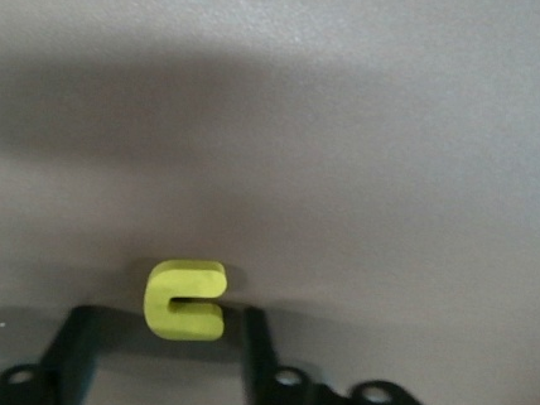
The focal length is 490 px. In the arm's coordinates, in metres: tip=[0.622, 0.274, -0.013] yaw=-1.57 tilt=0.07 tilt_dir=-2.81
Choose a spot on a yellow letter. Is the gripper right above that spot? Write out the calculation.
Yellow letter: at (189, 321)
Where the gripper would land: (172, 336)
Offset right in the picture ≈ 0.006 m
Offset up in the picture ≈ 0.014 m
Picture right, in the arm's axes = (cos(yaw), sin(yaw)) = (cos(-1.57), sin(-1.57)) = (0.001, -1.000)
Picture up, in the arm's axes = (-sin(yaw), cos(yaw)) = (1.000, 0.001)
Move = offset right × picture right + offset up × picture up = 0.006 × (0.001, -1.000) + 0.014 × (1.000, 0.001) = (0.014, -0.006) m
New position = tip + move = (0.622, 0.274) + (0.014, -0.006) = (0.636, 0.268) m
Length of the move = √(0.014² + (-0.006)²) = 0.015 m
Lined up (within 0.02 m)? 0.015 < 0.02, so yes
